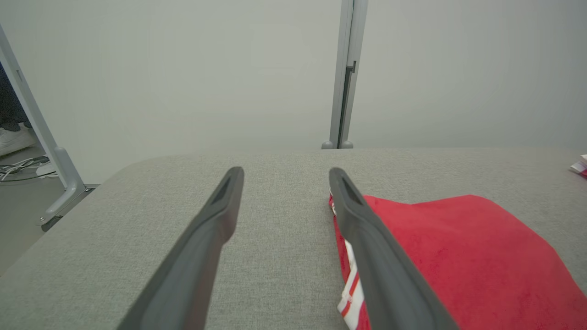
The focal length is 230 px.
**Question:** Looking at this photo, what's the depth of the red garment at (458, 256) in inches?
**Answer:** 8.3 in

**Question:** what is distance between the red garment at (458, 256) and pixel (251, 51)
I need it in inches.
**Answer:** 26.6 in

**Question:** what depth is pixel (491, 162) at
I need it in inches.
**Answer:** 16.5 in

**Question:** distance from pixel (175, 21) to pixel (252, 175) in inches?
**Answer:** 21.6 in

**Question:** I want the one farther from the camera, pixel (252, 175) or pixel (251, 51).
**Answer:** pixel (251, 51)

